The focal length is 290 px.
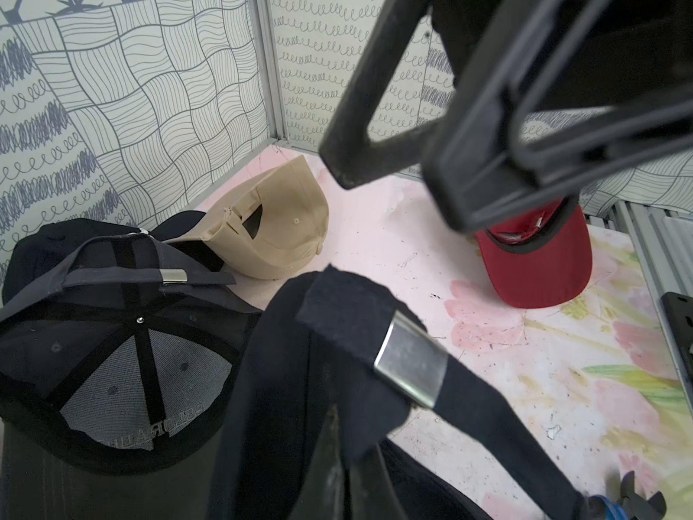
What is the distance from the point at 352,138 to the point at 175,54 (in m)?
0.528

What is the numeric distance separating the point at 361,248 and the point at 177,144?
357 millimetres

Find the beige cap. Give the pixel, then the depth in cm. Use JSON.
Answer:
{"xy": [278, 225], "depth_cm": 44.6}

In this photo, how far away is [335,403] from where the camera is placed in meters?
0.085

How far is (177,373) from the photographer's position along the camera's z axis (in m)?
0.330

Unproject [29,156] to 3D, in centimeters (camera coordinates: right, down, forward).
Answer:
(-35.8, -10.9, 32.6)

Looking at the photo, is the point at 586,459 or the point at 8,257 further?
the point at 8,257

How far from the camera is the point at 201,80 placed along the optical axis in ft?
1.659

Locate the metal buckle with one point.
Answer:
(412, 360)

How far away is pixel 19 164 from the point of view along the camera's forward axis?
32.1 cm

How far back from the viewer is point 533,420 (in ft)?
0.997

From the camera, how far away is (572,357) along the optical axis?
1.137 ft

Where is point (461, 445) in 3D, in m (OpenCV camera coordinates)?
(0.112, 0.169, 0.289)

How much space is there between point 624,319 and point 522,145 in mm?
483

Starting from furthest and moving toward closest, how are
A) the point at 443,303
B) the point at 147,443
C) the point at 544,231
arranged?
1. the point at 544,231
2. the point at 443,303
3. the point at 147,443

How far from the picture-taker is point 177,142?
0.493m

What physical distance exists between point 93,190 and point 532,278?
0.608 meters

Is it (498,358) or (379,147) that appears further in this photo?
(498,358)

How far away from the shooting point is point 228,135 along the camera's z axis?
0.601m
